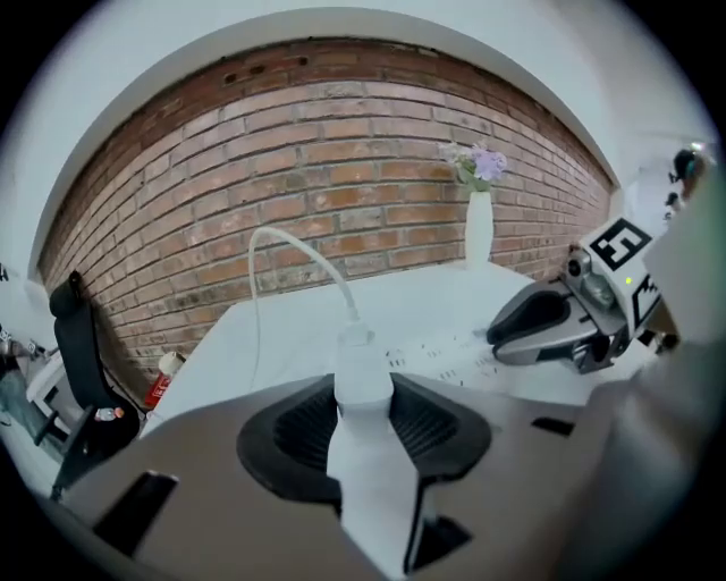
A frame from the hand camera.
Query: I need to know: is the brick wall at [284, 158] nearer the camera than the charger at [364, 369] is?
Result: No
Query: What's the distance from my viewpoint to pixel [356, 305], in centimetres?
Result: 34.6 centimetres
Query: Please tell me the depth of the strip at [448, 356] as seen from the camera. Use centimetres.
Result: 16.7 centimetres
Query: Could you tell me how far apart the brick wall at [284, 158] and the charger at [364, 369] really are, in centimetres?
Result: 46.7 centimetres
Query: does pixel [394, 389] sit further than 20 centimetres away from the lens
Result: No
